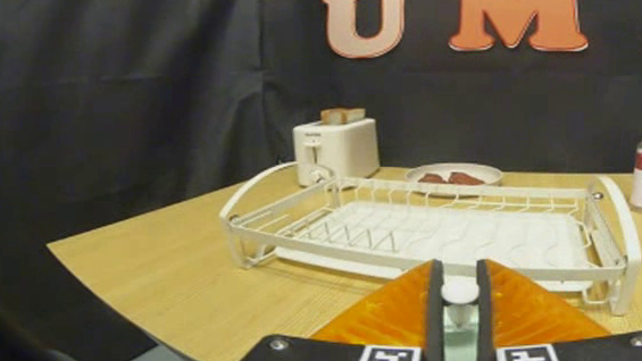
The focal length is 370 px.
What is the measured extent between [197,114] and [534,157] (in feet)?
3.02

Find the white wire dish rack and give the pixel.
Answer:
(257, 224)

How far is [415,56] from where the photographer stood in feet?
2.92

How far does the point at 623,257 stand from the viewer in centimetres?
21.8

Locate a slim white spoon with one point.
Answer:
[458, 295]

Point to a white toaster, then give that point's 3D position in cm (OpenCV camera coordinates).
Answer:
(334, 148), at (2.6, -7.2, 73.6)

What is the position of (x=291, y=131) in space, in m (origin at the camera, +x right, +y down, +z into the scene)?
(-0.097, -0.174, 1.172)

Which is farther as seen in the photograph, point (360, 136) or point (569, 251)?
point (360, 136)

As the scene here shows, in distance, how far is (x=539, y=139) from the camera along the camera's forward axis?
0.75 meters

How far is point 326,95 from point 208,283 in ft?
2.64

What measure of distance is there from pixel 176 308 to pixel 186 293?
0.110ft

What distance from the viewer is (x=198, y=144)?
1.05 meters

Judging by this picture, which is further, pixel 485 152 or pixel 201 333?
pixel 485 152

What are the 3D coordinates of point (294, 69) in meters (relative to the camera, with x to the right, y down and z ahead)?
(-0.097, -0.387, 1.124)

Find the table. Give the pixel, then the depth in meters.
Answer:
(167, 269), 0.449 meters

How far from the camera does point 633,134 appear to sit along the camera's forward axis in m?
0.61

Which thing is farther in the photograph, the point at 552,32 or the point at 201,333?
the point at 552,32

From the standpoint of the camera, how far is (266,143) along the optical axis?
47.46 inches

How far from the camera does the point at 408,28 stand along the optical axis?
882 mm

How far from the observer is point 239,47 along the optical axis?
110.6 centimetres

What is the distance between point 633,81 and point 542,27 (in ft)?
0.87
